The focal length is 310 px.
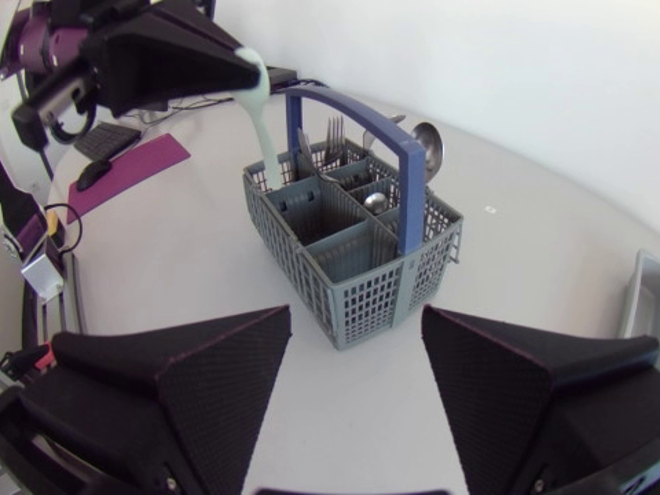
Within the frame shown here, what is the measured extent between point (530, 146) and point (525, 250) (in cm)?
35.5

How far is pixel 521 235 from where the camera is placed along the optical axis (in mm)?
422

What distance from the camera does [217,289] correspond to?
385 mm

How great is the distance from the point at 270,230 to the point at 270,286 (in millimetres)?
86

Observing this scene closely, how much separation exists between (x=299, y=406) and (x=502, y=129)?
0.712m

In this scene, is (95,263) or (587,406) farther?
(95,263)

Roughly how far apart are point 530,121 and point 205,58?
702mm

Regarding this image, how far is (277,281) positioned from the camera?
391 millimetres

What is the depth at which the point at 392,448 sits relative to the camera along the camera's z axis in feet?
0.778

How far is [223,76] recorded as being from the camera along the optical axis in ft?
0.422

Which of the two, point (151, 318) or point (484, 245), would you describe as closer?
point (151, 318)

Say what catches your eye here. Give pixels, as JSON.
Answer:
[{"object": "dark spoon", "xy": [424, 138]}]

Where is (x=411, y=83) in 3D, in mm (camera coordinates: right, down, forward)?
(218, -453, 756)

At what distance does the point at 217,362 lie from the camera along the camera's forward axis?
0.068m

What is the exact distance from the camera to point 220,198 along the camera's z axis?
1.747ft

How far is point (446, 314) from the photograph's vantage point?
9.4 centimetres

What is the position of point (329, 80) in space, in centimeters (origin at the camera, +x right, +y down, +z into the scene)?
(-1.3, -58.7, 99.2)

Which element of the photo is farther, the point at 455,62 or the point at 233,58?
the point at 455,62
